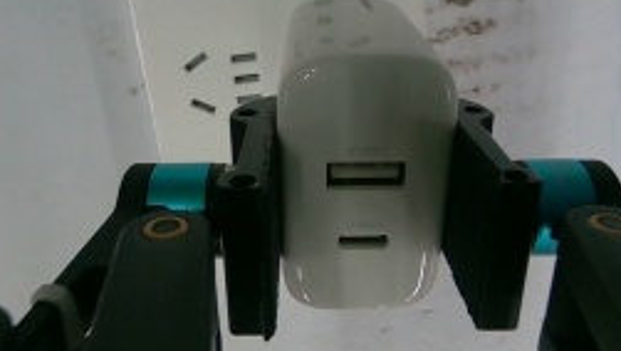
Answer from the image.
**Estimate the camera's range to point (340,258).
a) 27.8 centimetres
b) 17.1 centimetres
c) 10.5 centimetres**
c) 10.5 centimetres

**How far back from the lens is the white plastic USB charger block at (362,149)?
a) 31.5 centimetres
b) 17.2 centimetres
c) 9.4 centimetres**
c) 9.4 centimetres

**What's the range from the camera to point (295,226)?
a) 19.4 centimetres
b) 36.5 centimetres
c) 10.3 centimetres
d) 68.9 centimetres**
c) 10.3 centimetres

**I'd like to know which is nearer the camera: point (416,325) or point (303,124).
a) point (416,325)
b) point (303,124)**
b) point (303,124)

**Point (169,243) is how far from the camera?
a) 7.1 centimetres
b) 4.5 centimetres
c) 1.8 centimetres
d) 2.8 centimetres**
a) 7.1 centimetres

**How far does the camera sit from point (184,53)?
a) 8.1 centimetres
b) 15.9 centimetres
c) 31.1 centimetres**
b) 15.9 centimetres

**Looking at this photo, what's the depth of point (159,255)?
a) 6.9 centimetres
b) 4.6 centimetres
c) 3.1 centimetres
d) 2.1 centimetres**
a) 6.9 centimetres

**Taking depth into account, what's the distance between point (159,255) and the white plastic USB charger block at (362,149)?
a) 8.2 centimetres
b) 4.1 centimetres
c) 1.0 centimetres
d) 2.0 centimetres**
b) 4.1 centimetres

